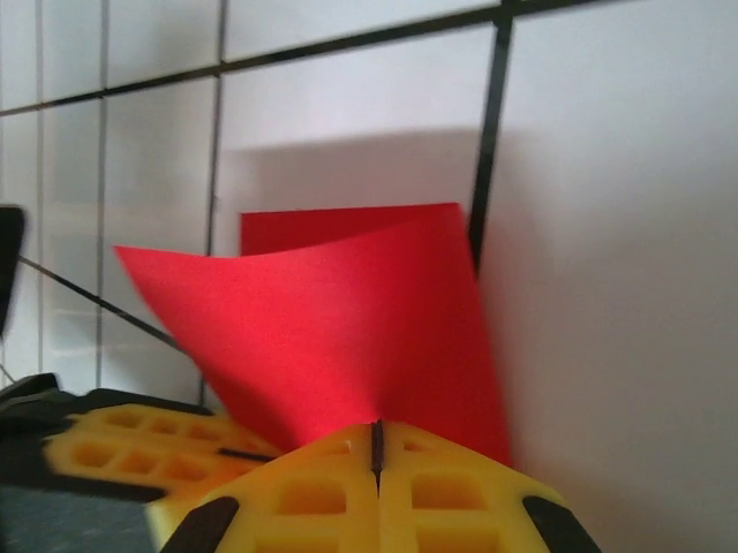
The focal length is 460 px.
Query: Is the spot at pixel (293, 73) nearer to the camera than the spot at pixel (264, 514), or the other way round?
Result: The spot at pixel (264, 514).
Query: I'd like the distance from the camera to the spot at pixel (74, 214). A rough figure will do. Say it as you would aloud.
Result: Two hundred forty-five millimetres.
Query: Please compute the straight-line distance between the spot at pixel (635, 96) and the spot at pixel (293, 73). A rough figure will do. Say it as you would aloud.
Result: Eighty-eight millimetres.
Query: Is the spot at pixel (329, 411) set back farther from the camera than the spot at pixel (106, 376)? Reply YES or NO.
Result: NO.
